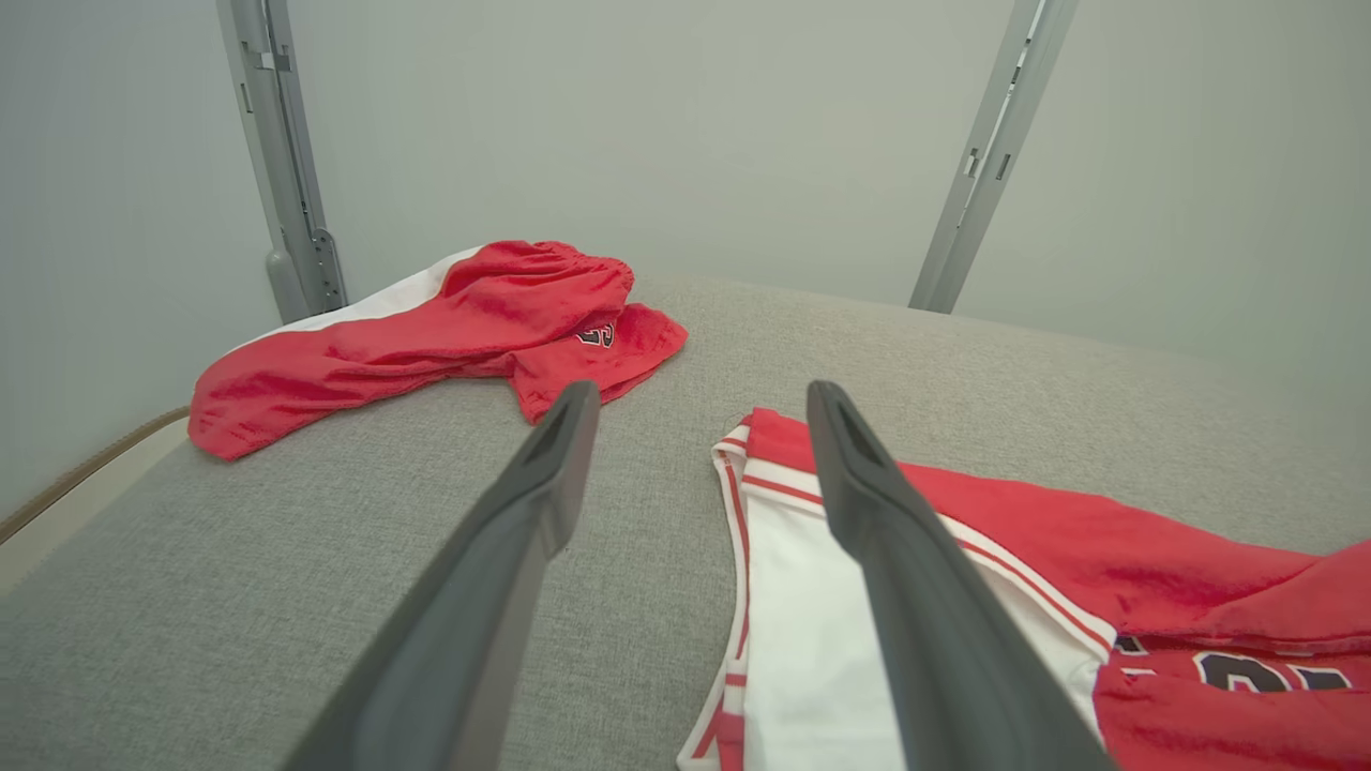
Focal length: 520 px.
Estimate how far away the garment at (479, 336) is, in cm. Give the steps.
Actual size ≈ 28.7 cm
Opposite edges: (207, 370), (663, 314)
Apparent size = sqrt((663 - 207)^2 + (370 - 314)^2) = 459 px
Depth = focal length * actual size / apparent size = 520 * 28.7 / 459 = 32.5 cm
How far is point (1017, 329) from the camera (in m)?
0.517
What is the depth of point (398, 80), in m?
0.729
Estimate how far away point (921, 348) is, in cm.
43.4
